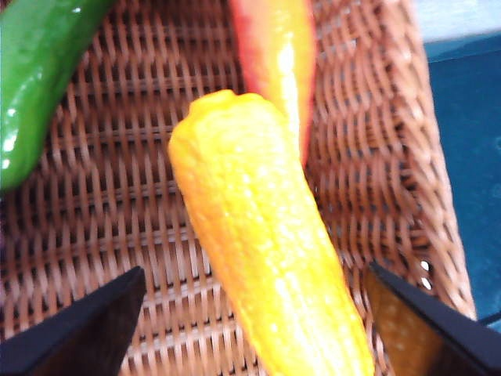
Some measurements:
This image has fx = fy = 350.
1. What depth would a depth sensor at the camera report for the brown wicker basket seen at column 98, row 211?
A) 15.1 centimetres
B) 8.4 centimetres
A)
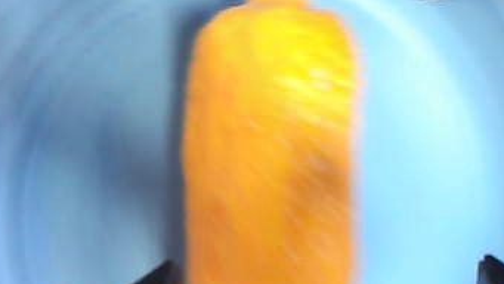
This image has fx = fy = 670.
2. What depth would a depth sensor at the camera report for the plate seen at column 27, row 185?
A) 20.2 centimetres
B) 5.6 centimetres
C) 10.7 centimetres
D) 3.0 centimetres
A)
